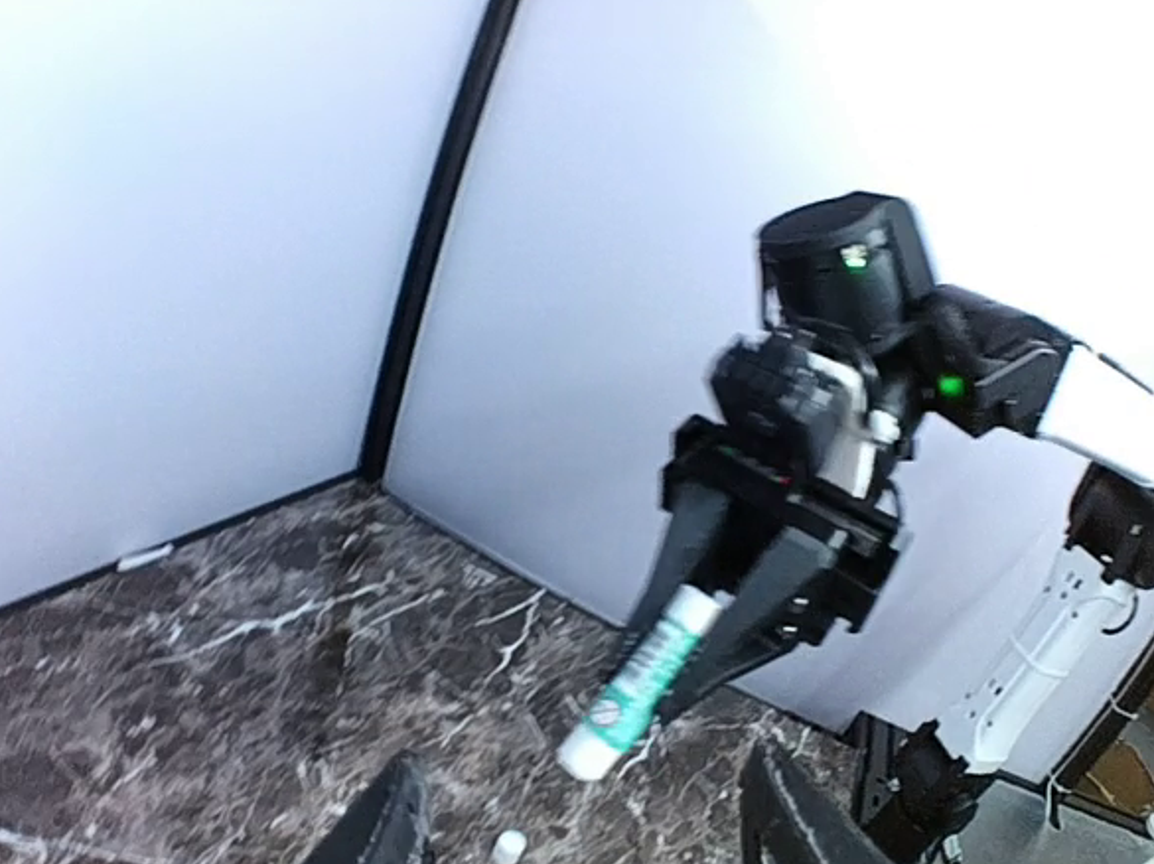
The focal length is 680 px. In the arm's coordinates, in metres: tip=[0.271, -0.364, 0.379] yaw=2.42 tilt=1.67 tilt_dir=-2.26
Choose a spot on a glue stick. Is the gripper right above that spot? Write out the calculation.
Glue stick: pixel (618, 720)
Going straight down, the gripper lands: below the image
Error right in the image: about 0.035 m
Error up in the image: about 0.096 m
Image right, in the arm's axes = (cos(yaw), sin(yaw)) = (cos(2.42), sin(2.42)) = (-0.751, 0.661)
Image up, in the arm's axes = (-sin(yaw), cos(yaw)) = (-0.661, -0.751)
Move = error right * image right + error up * image up = 0.035 * (-0.751, 0.661) + 0.096 * (-0.661, -0.751) = (-0.090, -0.049) m
Goal = tip + move = (0.271, -0.364) + (-0.090, -0.049) = (0.181, -0.413) m
Distance to move = sqrt((-0.090)^2 + (-0.049)^2) = 0.102 m
Lined up (within 0.02 m)? 0.102 >= 0.02, so no
